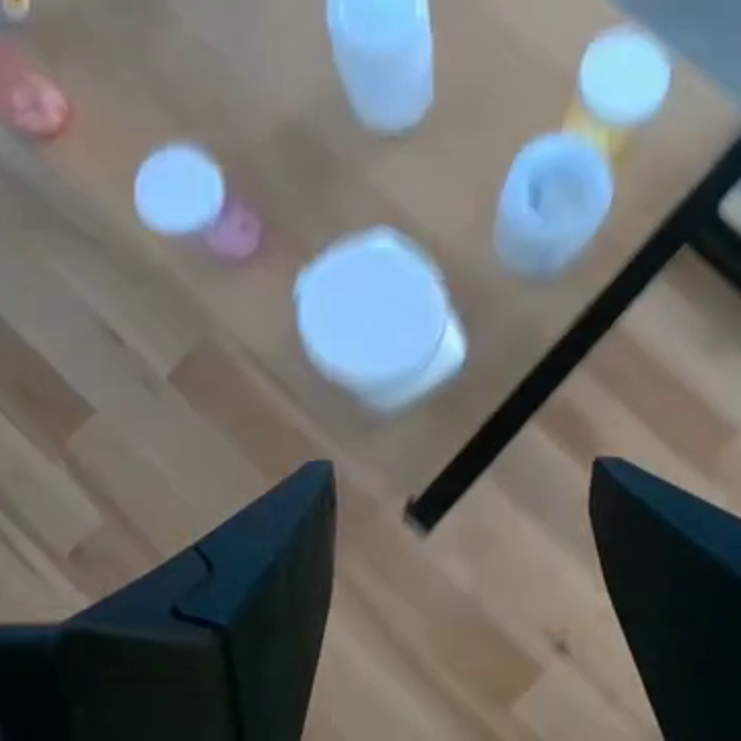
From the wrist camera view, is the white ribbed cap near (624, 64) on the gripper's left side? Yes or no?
no

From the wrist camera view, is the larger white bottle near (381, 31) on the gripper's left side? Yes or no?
yes

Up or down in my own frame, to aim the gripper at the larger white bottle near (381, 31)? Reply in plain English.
For pointing at the larger white bottle near (381, 31), the required vertical shift in the end effector's frame is up.

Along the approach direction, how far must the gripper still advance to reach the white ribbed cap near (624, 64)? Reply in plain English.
In the pointing direction, the distance still to close between the jaws and the white ribbed cap near (624, 64) is 12.1 centimeters.

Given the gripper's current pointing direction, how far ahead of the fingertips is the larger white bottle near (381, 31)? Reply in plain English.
The approach depth from the fingertips to the larger white bottle near (381, 31) is about 13.0 centimeters.

